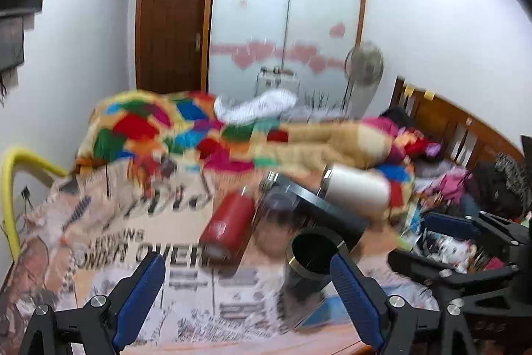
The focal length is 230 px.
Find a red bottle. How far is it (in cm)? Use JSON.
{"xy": [221, 241], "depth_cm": 29.3}
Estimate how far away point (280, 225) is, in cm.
32.5
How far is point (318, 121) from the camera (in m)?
0.828
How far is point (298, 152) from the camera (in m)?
0.738
